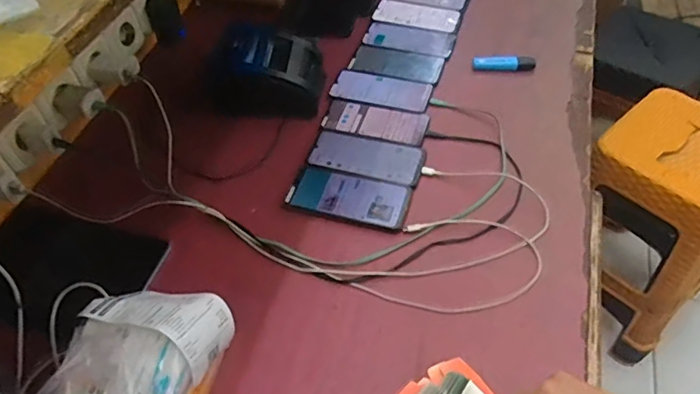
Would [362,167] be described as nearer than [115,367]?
No

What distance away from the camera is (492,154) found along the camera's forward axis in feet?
2.630

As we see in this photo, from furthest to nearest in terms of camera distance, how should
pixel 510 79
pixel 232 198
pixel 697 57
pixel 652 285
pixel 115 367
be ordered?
pixel 697 57 > pixel 652 285 > pixel 510 79 > pixel 232 198 > pixel 115 367

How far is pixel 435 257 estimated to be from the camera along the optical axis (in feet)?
2.273

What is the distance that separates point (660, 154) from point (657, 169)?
0.171ft

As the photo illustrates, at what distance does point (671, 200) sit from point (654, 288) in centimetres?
24.2

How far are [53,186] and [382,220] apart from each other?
17.23 inches

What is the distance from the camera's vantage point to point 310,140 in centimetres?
84.6

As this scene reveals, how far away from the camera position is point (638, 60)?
1649mm

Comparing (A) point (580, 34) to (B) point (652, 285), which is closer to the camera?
(A) point (580, 34)

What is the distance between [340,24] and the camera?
1044 mm

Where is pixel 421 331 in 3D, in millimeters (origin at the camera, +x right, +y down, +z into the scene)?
(87, 163, 645)

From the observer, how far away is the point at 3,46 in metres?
0.311

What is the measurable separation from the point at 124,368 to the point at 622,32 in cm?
165.4

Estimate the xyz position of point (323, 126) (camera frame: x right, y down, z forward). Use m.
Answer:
(-0.042, -0.115, 0.861)

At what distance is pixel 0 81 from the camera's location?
291 millimetres

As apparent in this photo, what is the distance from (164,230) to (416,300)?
350 millimetres

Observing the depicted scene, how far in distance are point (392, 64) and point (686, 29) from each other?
3.532 feet

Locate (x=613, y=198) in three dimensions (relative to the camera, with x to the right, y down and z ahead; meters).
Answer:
(0.568, 0.002, 1.148)

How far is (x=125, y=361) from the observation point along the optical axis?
514 mm

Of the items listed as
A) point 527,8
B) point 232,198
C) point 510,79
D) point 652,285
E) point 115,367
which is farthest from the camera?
point 652,285

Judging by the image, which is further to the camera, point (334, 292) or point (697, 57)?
point (697, 57)

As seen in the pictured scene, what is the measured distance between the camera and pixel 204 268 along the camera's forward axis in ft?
2.263
